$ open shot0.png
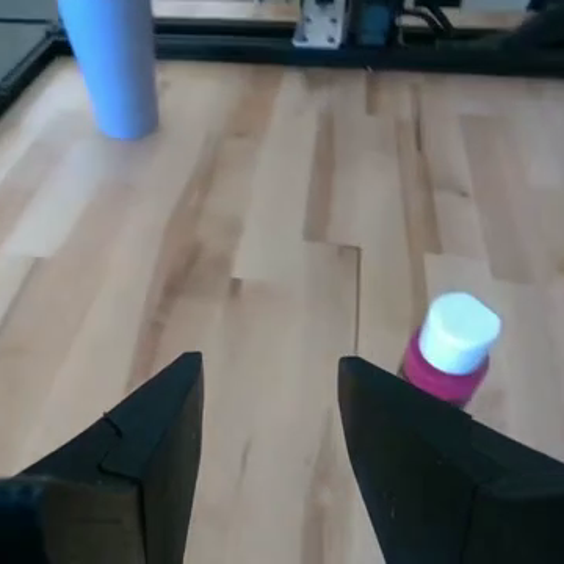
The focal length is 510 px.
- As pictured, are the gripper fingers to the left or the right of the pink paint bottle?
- left
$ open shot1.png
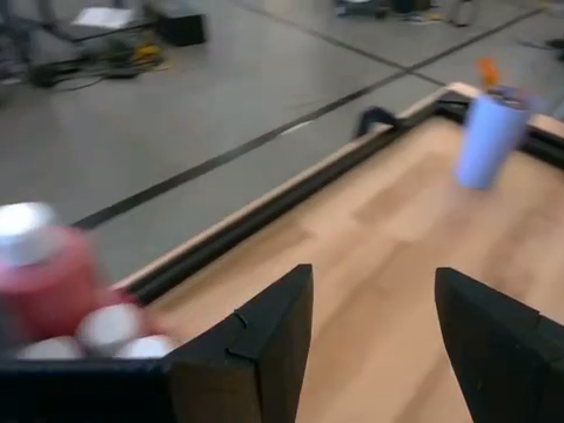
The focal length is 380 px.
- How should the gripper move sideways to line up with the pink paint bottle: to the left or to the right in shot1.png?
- left
